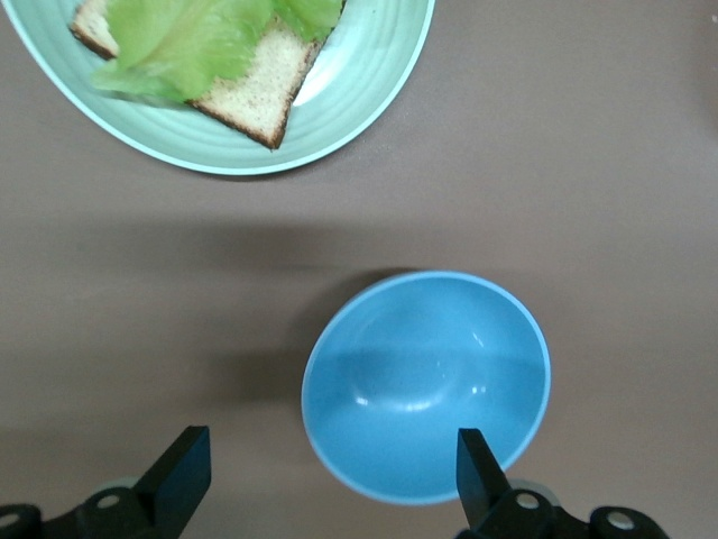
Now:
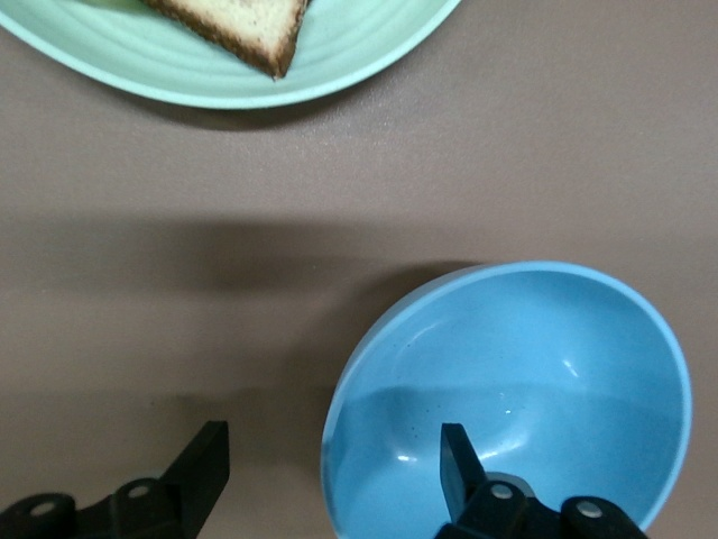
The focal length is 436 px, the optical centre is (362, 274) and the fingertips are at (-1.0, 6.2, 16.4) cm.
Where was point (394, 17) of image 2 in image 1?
[351, 107]
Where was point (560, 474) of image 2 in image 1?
[473, 408]
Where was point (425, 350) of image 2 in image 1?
[378, 327]
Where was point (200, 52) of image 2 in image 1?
[223, 132]
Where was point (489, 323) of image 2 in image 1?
[421, 310]
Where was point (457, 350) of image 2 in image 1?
[400, 327]
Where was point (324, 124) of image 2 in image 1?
[307, 175]
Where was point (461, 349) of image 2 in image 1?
[403, 326]
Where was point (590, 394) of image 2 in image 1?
[491, 356]
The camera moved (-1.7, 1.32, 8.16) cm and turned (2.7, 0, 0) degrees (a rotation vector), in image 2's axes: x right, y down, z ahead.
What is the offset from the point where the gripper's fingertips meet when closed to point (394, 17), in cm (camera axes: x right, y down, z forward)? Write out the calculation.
Same point in image 1: (351, 107)
Lens distortion: small
Corrected for the turn = (351, 107) rotated by (-2.7, 0, 0) degrees = (351, 130)
Disparity in y = 130 - 17 = 113 px
Pixels from centre = 130 - 274 = -144 px
Depth = (focal length * move down - pixels from centre * move ahead) / disparity = (436 * 1.32 - (-144) * 8.16) / 113 = (575.52 - (-1175.04)) / 113 = 1750.56 / 113 = 15.5 cm
Right of the camera = (x - centre x) * depth / focal length = (394 - 362) * 15.5 / 436 = 1.1 cm
Down from the camera = (y - centre y) * depth / focal length = (17 - 274) * 15.5 / 436 = -9.1 cm
Offset = (right, down, depth) - fingertips = (1.1, -9.1, 15.5) - (-1.0, 6.2, 16.4) = (2.1, -15.3, -0.9) cm
Would the fingertips close on that exact spot? no
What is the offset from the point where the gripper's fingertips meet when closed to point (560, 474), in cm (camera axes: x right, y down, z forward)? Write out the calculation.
Same point in image 1: (473, 408)
Lens distortion: small
Corrected for the turn = (473, 408) rotated by (-2.7, 0, 0) degrees = (475, 431)
Disparity in x = 475 - 560 = -85 px
Pixels from centre = 475 - 362 = 113 px
Depth = (focal length * move right - pixels from centre * move ahead) / disparity = (436 * (-1.7) - 113 * 8.16) / (-85) = (-741.2 - 922.08) / (-85) = -1663.28 / (-85) = 19.6 cm
Right of the camera = (x - centre x) * depth / focal length = (560 - 362) * 19.6 / 436 = 8.9 cm
Down from the camera = (y - centre y) * depth / focal length = (474 - 274) * 19.6 / 436 = 9.0 cm
Offset = (right, down, depth) - fingertips = (8.9, 9.0, 19.6) - (-1.0, 6.2, 16.4) = (9.9, 2.8, 3.2) cm
Would the fingertips close on that exact spot? no
